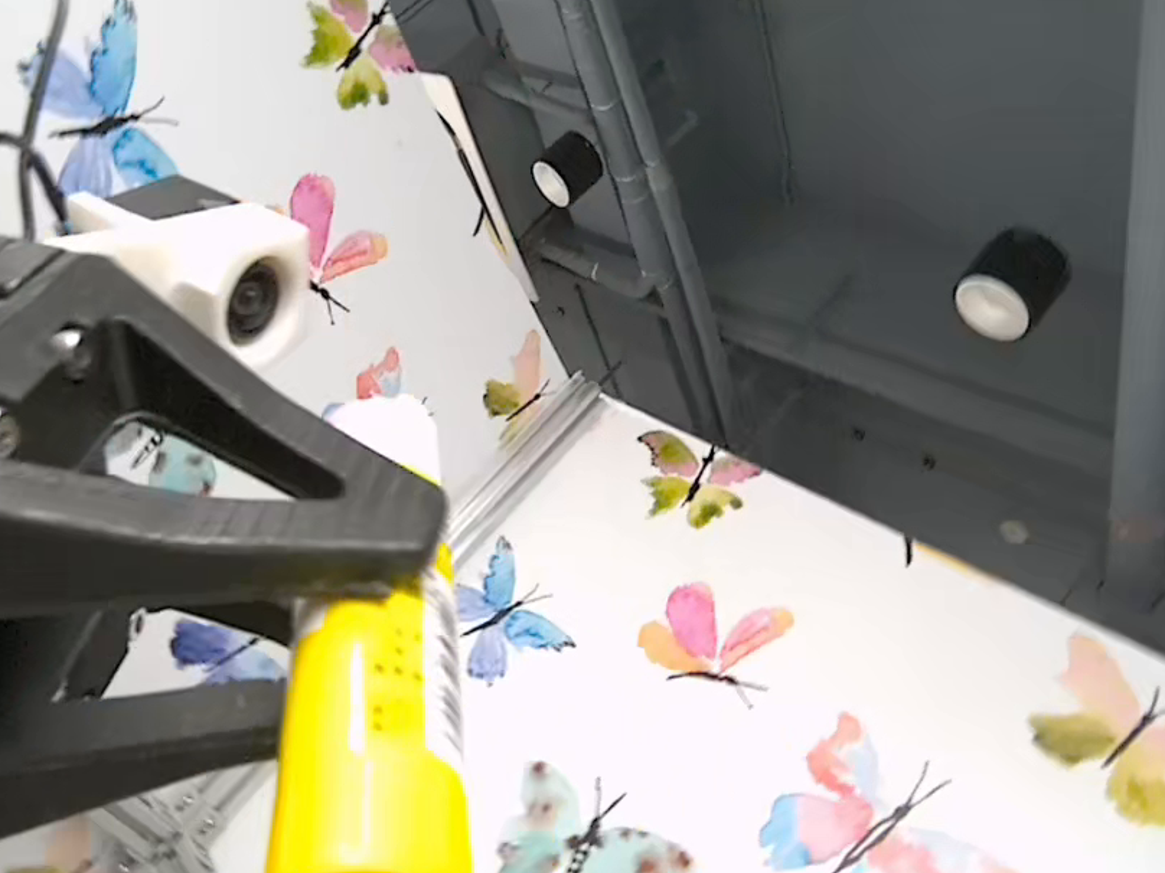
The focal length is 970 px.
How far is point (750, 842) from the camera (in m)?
0.655
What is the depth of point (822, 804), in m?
0.652
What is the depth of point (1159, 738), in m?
0.599
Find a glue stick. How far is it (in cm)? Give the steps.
Position in the image: (374, 844)
Edges: (279, 775), (462, 768)
Size in the image = sqrt((462 - 279)**2 + (775 - 768)**2) = 183 px
True size ~ 2.1 cm
Distance from the camera = focal length * true size / size in the image = 970 * 2.1 / 183 = 11.1 cm
